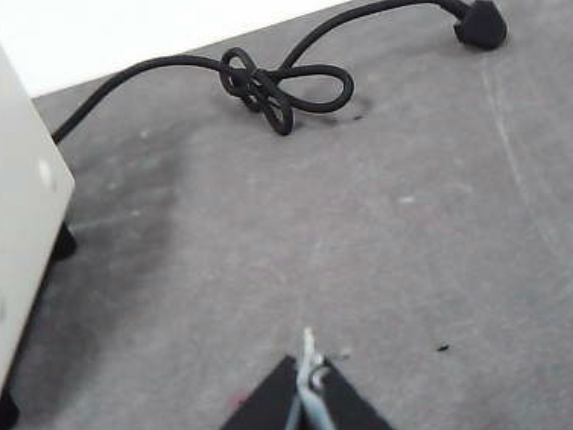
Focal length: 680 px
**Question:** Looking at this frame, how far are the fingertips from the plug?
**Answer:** 17.3 inches

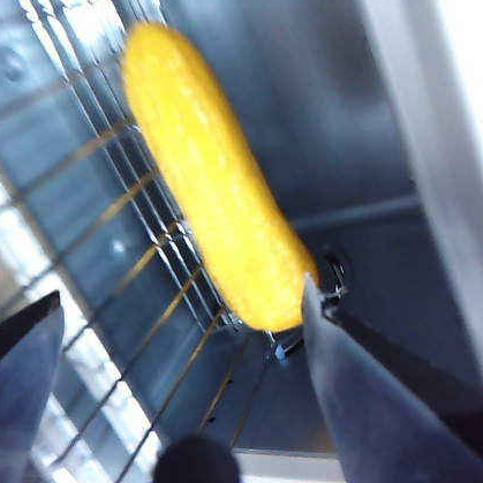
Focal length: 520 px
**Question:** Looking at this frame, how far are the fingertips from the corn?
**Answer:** 2.9 inches

